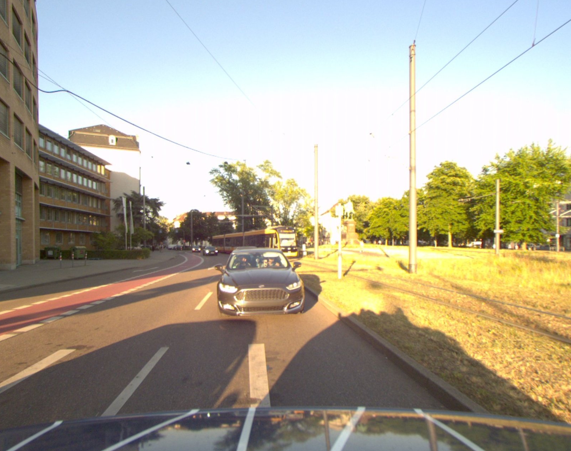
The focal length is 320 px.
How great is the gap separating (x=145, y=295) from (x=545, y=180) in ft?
192

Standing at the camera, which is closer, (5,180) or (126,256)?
(5,180)

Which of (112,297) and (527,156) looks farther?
(527,156)

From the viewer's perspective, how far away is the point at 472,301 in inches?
378

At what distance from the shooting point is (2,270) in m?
18.2

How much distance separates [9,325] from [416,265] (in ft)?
63.1

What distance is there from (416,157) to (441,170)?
2007 inches

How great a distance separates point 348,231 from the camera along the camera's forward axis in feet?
256

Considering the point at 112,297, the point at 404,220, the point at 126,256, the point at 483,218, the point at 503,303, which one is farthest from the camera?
the point at 404,220

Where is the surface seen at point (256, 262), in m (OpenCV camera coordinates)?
(-0.76, 0.93, 7.99)

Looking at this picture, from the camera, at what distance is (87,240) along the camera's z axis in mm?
48644

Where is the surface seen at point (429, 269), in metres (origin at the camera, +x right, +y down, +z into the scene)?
(8.32, 2.64, 19.94)

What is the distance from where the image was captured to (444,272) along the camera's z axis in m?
17.5

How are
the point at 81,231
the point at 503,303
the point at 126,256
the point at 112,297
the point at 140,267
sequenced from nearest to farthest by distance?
the point at 503,303 → the point at 112,297 → the point at 140,267 → the point at 126,256 → the point at 81,231

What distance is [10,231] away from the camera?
18540mm

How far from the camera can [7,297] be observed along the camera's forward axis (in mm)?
10804

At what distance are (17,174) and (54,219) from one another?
21384 mm

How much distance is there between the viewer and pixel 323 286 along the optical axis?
11752mm

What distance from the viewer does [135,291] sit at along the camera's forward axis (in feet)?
38.9

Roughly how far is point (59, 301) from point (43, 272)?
11.0m

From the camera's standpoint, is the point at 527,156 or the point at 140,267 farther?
the point at 527,156

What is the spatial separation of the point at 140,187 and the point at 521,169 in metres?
62.6

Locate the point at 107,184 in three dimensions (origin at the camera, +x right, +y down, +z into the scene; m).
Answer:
(-33.67, -7.67, 58.13)
